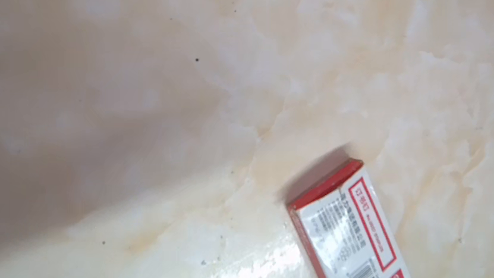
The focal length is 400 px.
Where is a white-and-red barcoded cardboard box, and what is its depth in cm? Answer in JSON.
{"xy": [347, 253], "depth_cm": 17.9}
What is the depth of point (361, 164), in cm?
18.4
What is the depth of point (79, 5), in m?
0.147
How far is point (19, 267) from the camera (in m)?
0.137
